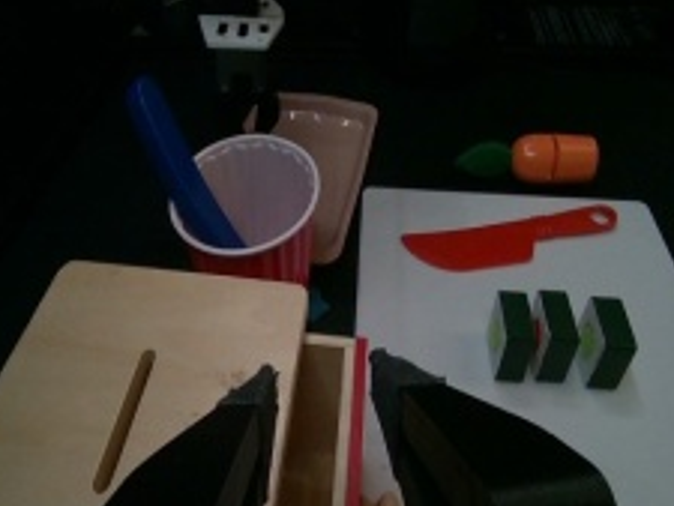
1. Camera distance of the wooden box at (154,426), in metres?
~0.206 metres
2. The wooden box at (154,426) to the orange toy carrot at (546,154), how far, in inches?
~15.6 inches
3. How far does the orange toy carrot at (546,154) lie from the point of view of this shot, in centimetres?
~43.2 centimetres
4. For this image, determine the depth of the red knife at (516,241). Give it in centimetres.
~40.8 centimetres
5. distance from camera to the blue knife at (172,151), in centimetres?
~28.3 centimetres
